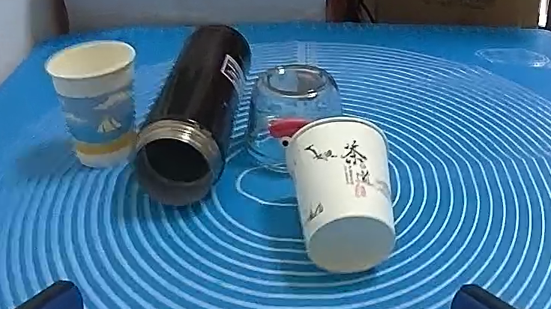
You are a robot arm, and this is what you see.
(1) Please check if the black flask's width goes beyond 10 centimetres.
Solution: Nope
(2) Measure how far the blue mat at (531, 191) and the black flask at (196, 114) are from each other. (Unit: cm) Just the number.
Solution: 26.1
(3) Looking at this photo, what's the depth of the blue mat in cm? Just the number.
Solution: 39.9
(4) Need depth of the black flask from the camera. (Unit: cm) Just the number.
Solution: 39.4
